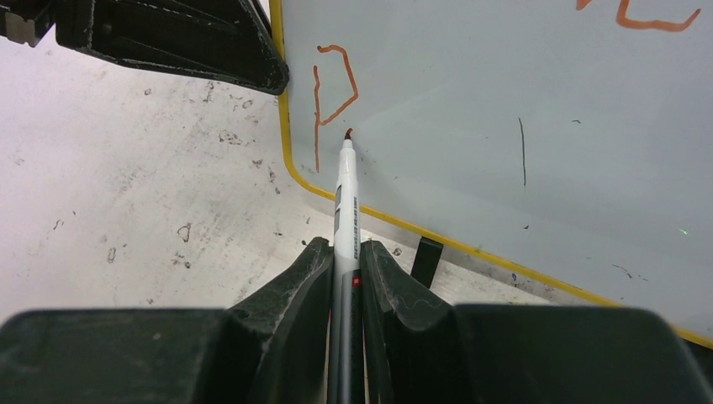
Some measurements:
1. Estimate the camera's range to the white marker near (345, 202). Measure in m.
Estimated at 0.147 meters.
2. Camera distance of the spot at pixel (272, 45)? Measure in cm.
Somewhere near 16.3 centimeters.
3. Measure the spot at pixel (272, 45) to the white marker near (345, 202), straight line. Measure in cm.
7.9 centimeters
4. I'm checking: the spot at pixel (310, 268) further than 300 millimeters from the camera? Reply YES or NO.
NO.
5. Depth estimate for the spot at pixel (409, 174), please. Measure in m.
It's about 0.189 meters away.
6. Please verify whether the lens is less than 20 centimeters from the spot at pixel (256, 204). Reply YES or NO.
NO.
